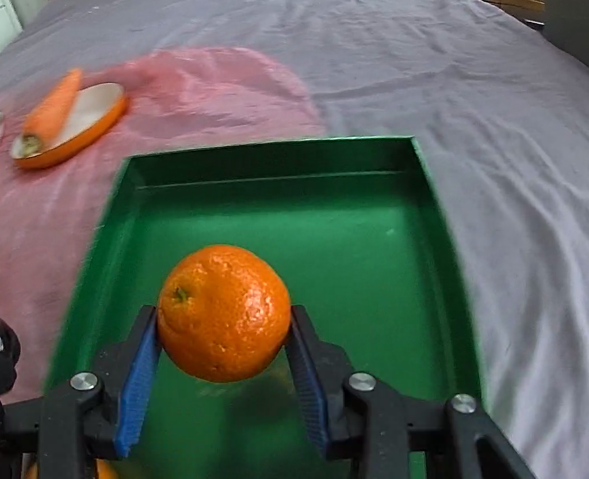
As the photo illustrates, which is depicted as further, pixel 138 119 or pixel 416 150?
pixel 138 119

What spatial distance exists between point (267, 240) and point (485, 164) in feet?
0.617

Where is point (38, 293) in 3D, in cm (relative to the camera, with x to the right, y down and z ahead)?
(-18.0, 4.2, 20.3)

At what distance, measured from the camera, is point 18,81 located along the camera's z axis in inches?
20.32

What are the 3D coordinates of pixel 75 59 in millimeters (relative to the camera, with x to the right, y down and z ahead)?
(-400, -345, 513)

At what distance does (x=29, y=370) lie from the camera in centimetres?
16.8

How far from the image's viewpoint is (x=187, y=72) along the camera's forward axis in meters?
0.342

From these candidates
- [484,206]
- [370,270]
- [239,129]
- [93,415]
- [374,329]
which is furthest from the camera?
[239,129]

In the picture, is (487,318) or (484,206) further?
(484,206)

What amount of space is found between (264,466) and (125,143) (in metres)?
0.290

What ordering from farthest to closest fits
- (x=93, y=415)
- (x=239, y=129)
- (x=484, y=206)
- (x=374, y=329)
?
(x=239, y=129), (x=484, y=206), (x=374, y=329), (x=93, y=415)

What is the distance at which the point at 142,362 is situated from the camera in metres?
0.084

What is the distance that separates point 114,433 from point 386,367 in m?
0.147

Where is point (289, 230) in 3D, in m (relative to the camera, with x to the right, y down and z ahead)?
(-0.004, -0.006, 0.232)

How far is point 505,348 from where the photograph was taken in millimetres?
170

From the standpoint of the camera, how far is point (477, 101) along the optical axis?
31.1 cm

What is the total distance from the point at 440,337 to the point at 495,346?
0.117 ft

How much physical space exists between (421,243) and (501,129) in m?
0.166

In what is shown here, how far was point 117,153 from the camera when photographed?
0.289 metres

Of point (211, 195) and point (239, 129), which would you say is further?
point (239, 129)

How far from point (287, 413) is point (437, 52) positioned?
1.426 ft

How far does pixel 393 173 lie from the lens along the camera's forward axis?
0.255 meters

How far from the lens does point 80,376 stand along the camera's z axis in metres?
0.069
